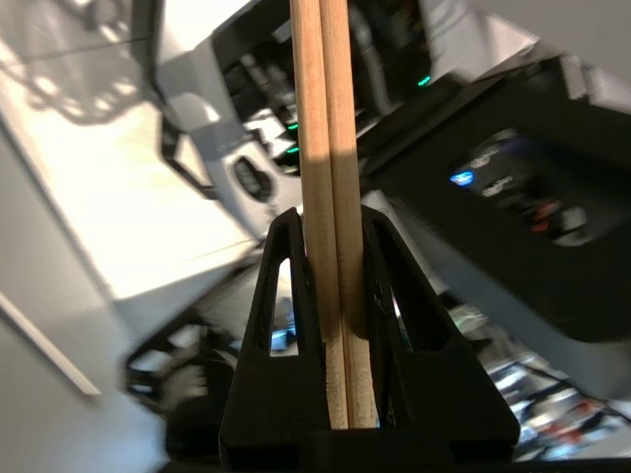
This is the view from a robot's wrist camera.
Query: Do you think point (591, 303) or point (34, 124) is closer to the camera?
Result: Point (591, 303)
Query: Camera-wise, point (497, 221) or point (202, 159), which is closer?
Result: Point (497, 221)
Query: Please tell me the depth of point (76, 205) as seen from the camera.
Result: 91.1 centimeters
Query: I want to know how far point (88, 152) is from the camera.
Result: 84.4 centimeters
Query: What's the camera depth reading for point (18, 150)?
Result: 76.9 centimeters
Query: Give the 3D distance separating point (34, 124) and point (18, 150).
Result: 5.9 centimeters
